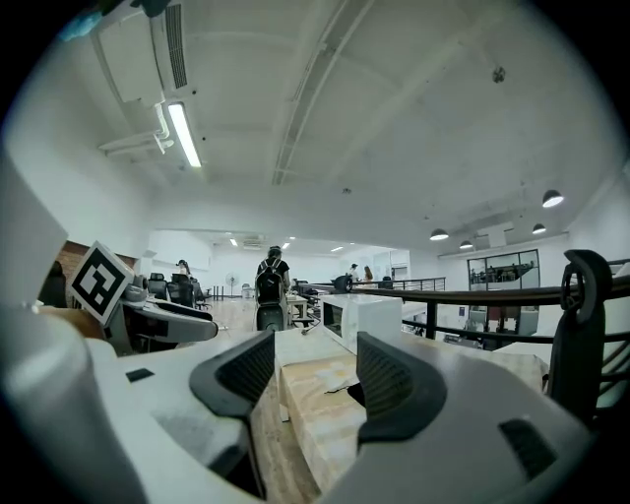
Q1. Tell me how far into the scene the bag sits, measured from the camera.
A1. 1.2 feet

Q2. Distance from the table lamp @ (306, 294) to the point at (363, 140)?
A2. I can't answer that: there isn't a table lamp in the photo.

